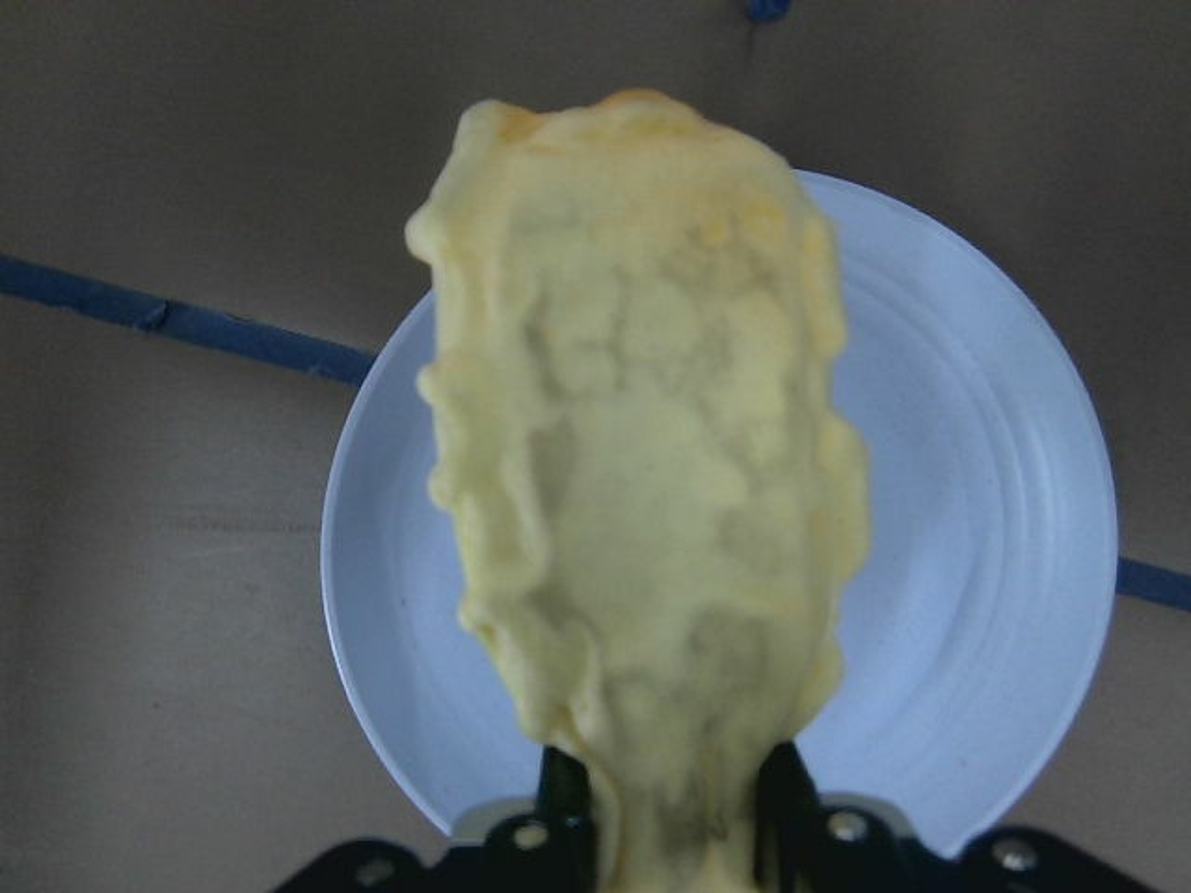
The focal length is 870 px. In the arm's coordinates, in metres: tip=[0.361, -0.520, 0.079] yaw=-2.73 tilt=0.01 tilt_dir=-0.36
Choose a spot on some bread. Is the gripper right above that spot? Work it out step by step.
Bread: at (642, 505)
Where the gripper would land: (662, 758)
Offset right in the picture ≈ -0.004 m
Offset up in the picture ≈ 0.053 m
Picture right, in the arm's axes = (cos(yaw), sin(yaw)) = (cos(-2.73), sin(-2.73)) = (-0.916, -0.400)
Picture up, in the arm's axes = (-sin(yaw), cos(yaw)) = (0.400, -0.916)
Move = offset right * picture right + offset up * picture up = -0.004 * (-0.916, -0.400) + 0.053 * (0.400, -0.916) = (0.025, -0.047) m
Target = tip + move = (0.361, -0.520) + (0.025, -0.047) = (0.386, -0.567) m
Distance to move = sqrt(0.025^2 + (-0.047)^2) = 0.053 m
Lined up (within 0.02 m)? 0.053 >= 0.02, so no
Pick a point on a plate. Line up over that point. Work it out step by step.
Plate: at (987, 540)
Where the gripper would land: (662, 758)
Offset right in the picture ≈ 0.094 m
Offset up in the picture ≈ 0.021 m
Picture right, in the arm's axes = (cos(yaw), sin(yaw)) = (cos(-2.73), sin(-2.73)) = (-0.916, -0.400)
Picture up, in the arm's axes = (-sin(yaw), cos(yaw)) = (0.400, -0.916)
Move = offset right * picture right + offset up * picture up = 0.094 * (-0.916, -0.400) + 0.021 * (0.400, -0.916) = (-0.078, -0.057) m
Target = tip + move = (0.361, -0.520) + (-0.078, -0.057) = (0.283, -0.577) m
Distance to move = sqrt((-0.078)^2 + (-0.057)^2) = 0.097 m
Already lined up (within 0.02 m)? 0.097 >= 0.02, so no
